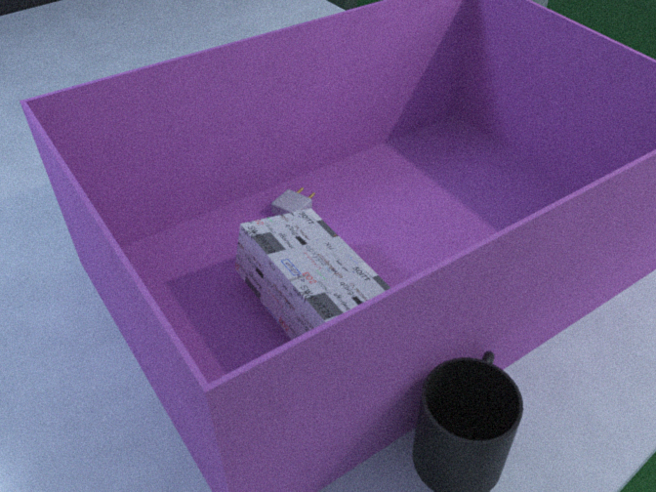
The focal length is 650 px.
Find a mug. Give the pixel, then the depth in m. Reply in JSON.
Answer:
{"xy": [470, 415], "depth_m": 0.617}

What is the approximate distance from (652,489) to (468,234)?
3.115 ft

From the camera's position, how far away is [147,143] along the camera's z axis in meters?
0.74

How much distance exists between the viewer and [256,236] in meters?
0.70

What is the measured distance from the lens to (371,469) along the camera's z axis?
1.948 feet

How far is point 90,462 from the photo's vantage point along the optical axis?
60.4cm

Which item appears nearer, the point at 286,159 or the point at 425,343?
the point at 425,343

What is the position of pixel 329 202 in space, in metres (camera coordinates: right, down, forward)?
(0.002, -0.058, 0.866)

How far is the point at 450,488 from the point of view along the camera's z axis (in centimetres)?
56.0

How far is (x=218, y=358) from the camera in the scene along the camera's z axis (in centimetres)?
68.2

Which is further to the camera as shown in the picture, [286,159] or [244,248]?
[286,159]

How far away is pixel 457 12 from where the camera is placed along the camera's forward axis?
89.3 cm

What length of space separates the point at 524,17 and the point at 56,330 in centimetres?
68.1

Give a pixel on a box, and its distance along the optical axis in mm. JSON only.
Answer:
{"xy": [303, 270], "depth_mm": 666}

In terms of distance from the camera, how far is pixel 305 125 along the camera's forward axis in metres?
0.86

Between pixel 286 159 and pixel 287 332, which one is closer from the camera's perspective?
pixel 287 332

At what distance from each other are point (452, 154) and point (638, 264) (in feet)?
1.04

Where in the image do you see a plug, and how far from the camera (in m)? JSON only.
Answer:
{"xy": [291, 202], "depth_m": 0.840}

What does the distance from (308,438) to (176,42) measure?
90.9 centimetres

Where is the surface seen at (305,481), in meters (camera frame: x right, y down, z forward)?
(-0.019, 0.200, 0.552)
